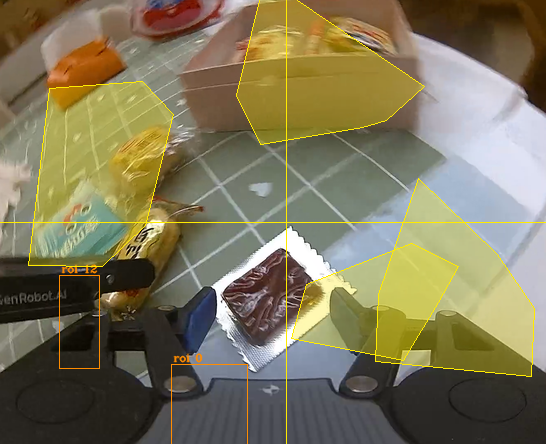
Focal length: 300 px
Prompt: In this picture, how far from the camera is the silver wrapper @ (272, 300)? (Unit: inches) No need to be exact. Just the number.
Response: 7

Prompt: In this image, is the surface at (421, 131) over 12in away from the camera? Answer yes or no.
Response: no

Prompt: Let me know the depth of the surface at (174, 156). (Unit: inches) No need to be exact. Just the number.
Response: 10

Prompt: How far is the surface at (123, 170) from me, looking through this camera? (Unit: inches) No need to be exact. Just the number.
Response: 9

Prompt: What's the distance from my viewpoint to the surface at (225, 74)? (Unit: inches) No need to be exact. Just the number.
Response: 9

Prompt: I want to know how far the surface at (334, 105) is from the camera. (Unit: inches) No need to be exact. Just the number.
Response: 9

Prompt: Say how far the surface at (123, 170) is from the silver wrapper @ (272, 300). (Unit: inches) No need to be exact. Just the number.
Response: 6

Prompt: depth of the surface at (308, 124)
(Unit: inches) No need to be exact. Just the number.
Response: 10

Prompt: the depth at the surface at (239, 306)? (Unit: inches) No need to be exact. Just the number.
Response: 7

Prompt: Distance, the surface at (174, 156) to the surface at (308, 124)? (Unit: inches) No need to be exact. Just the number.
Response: 5

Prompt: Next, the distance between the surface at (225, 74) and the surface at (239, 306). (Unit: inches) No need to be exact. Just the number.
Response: 7

